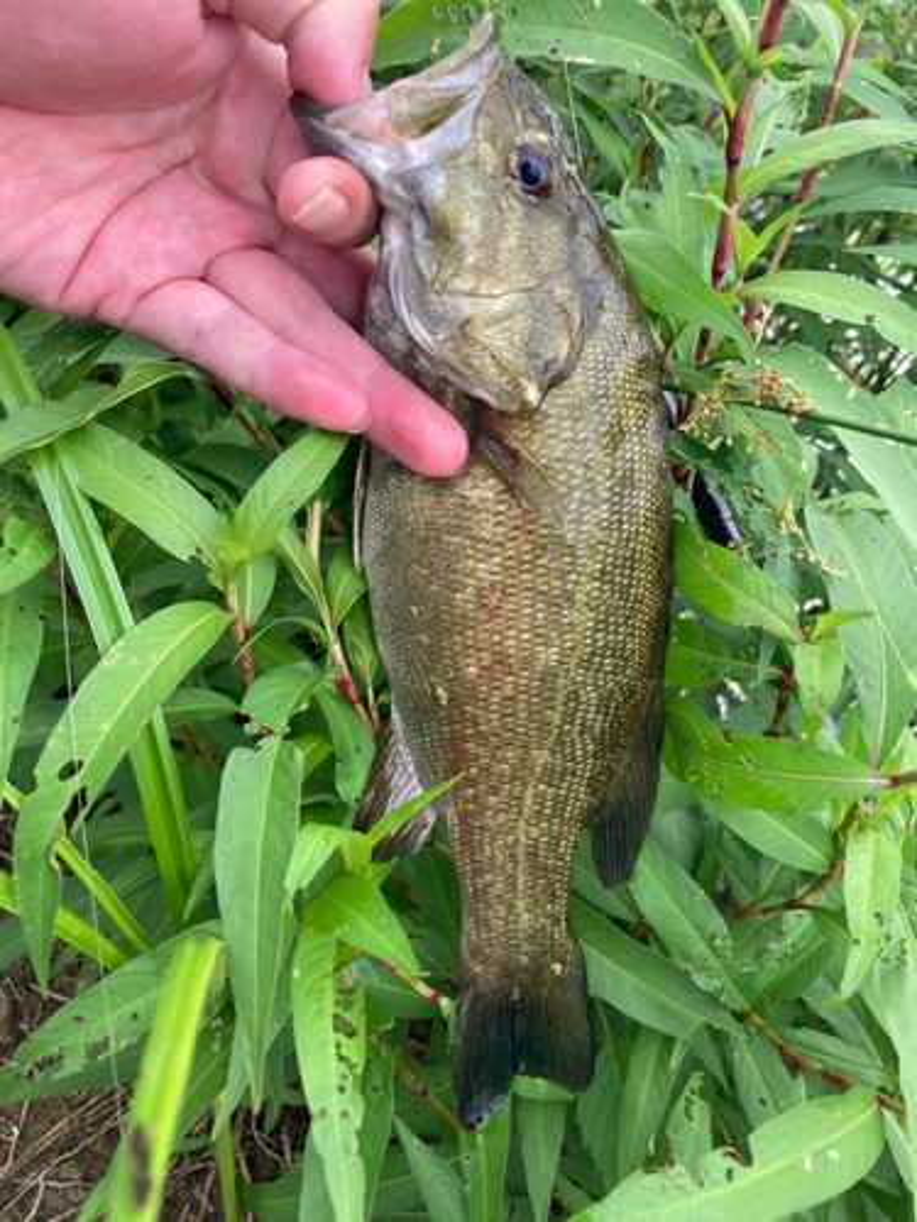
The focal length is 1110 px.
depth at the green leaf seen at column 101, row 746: 0.308m.
